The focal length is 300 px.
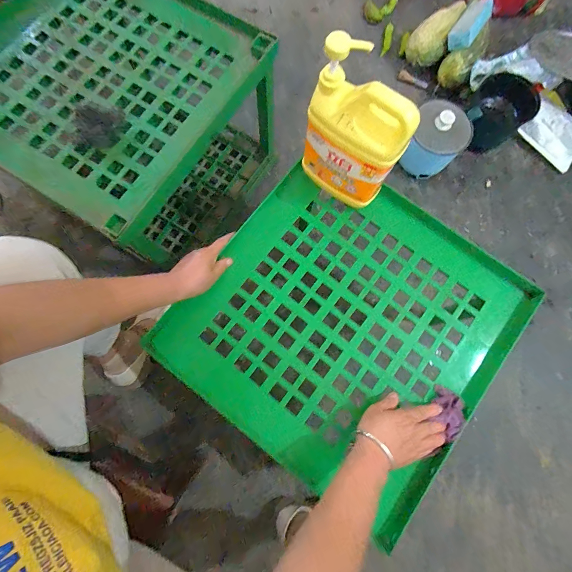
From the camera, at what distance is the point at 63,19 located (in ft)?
1.982

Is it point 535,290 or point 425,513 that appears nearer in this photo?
point 535,290

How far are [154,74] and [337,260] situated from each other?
504 mm

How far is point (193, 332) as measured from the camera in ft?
1.696

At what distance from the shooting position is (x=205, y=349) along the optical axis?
1.687 feet

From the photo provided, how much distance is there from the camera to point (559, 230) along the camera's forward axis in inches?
35.83

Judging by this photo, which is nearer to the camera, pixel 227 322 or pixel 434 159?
pixel 227 322

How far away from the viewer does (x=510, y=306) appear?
0.530 metres

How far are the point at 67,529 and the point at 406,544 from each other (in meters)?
0.840

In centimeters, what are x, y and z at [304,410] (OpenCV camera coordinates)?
(3.1, 20.6, 49.8)

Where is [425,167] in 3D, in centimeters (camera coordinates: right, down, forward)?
(40.8, -34.6, 88.5)

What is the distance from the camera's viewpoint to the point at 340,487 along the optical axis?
1.225ft

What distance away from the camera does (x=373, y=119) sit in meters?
0.383

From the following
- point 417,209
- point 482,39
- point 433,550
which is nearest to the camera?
point 417,209

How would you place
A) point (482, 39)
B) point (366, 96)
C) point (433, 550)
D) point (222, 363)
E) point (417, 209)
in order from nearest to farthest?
point (366, 96)
point (222, 363)
point (417, 209)
point (433, 550)
point (482, 39)

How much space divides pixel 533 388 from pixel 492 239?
1.395ft

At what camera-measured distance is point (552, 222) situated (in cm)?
91.3

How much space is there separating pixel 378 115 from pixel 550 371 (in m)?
0.856

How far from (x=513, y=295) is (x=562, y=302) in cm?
51.1

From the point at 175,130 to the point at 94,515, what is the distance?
589 mm

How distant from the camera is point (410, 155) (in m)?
0.872

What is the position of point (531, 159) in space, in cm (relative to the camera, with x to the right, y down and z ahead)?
(77.0, -39.5, 94.7)

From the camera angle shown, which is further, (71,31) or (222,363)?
(71,31)
